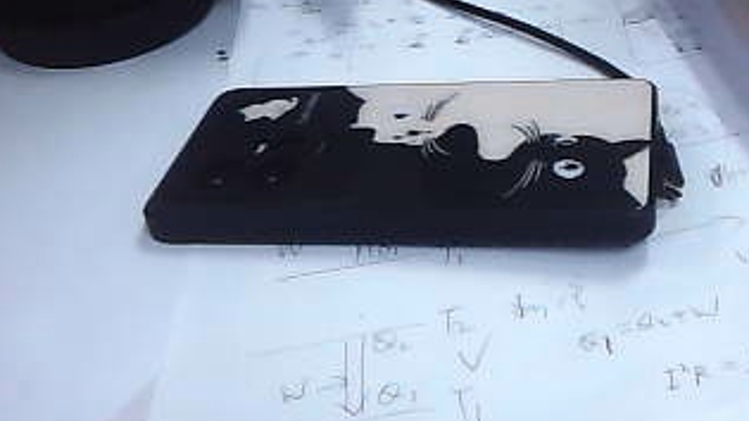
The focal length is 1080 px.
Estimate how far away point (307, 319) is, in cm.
32.2
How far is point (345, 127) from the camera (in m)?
0.384
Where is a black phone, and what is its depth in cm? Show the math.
Location: (414, 165)
Opposite edges: (174, 162), (657, 162)
Size in the image = 657 − 174 = 483 px
Physical size ≈ 16.5 cm
Distance = focal length × physical size / size in the image = 1080 × 16.5 / 483 = 36.9 cm
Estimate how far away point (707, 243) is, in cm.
34.0
